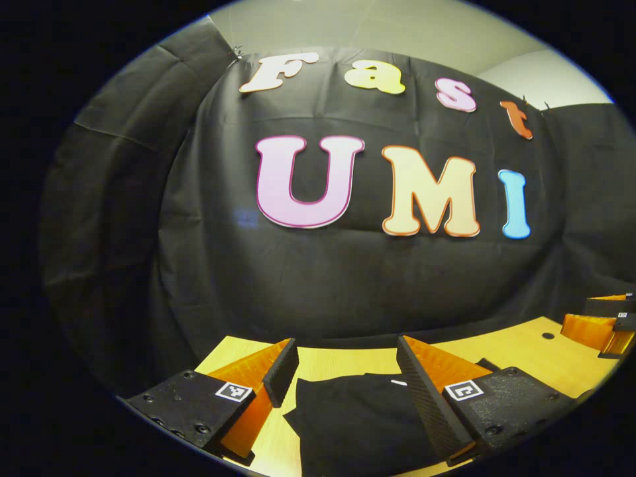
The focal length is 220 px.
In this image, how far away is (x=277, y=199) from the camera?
541mm

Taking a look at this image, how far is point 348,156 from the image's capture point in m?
0.530

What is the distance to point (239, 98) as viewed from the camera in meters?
0.567

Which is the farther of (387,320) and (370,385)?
(387,320)

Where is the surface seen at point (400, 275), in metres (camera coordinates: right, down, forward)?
(0.222, 0.117, 0.529)

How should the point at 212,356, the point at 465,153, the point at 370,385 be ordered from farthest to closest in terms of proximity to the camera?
1. the point at 465,153
2. the point at 212,356
3. the point at 370,385

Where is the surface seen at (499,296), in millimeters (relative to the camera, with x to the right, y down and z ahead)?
(629, 237, 507)

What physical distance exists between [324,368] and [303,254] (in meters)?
0.319

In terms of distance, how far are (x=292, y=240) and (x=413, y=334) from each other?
47.7 centimetres

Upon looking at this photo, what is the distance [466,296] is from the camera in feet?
1.701

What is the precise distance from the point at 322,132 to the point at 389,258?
450mm

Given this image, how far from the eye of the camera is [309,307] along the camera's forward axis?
1.771ft

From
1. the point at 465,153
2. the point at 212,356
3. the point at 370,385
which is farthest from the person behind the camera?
the point at 465,153

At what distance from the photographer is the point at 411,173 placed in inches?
20.68

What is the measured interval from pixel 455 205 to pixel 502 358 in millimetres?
511

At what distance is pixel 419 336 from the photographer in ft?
1.721

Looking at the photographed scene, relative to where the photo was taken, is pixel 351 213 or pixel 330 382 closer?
pixel 330 382

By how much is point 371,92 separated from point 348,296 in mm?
748

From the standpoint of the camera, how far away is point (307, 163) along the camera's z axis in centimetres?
53.9

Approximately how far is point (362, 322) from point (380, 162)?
514mm

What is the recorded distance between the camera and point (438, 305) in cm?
52.3

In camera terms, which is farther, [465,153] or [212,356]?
[465,153]

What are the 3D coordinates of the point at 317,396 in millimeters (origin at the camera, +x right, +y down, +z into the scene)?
(-16, 315, 270)
